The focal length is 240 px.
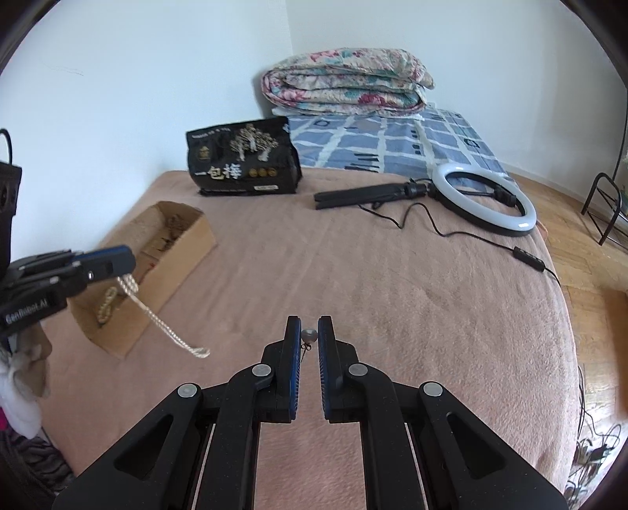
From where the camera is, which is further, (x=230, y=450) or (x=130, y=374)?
(x=130, y=374)

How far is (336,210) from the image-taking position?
0.40m

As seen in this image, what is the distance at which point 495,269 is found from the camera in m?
0.28

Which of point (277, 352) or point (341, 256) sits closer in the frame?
point (277, 352)

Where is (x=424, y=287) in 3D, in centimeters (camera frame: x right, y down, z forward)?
(14.4, 3.3, 27.7)

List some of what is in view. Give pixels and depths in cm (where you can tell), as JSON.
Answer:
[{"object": "white pearl necklace", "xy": [157, 318]}, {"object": "folded tripod", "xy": [373, 194], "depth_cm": 39.8}, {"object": "folded quilt", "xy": [345, 82], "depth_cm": 80.1}, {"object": "small pearl earring", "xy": [309, 336], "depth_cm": 13.6}]

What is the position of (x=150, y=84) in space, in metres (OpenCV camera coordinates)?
(-0.461, -0.513, 0.446)

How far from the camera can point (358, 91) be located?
82.1 cm

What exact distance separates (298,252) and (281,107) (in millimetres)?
935

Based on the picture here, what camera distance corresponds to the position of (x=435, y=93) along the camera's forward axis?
100.3 cm

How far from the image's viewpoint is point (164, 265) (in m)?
0.28

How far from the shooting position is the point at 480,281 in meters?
0.27

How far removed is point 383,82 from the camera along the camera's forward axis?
0.74 metres

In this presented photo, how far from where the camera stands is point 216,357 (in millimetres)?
244

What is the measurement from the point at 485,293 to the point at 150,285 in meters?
0.44

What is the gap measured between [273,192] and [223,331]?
11.48 inches

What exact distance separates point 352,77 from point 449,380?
1051 millimetres

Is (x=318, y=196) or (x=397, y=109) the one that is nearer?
(x=318, y=196)
